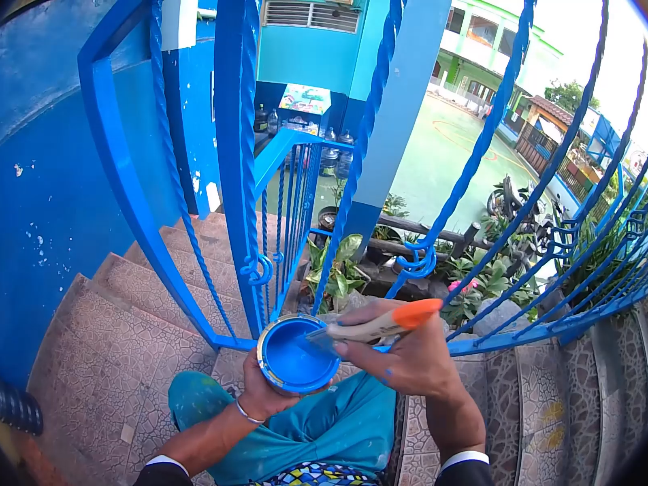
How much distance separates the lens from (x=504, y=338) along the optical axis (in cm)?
52.4

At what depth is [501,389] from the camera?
534mm

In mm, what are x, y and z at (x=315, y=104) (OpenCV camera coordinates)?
(-112, -2026, 3256)

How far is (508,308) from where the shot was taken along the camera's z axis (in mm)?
742

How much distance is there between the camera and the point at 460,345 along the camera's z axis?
56.2cm

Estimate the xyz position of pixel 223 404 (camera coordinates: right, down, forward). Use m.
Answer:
(-0.191, 0.312, 0.377)

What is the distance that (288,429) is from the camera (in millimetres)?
540

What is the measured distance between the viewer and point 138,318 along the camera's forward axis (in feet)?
3.31

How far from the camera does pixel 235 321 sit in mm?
1294

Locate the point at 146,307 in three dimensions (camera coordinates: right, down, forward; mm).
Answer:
(-1101, 410, 1229)

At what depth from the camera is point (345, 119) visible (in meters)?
4.35

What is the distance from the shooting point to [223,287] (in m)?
1.56
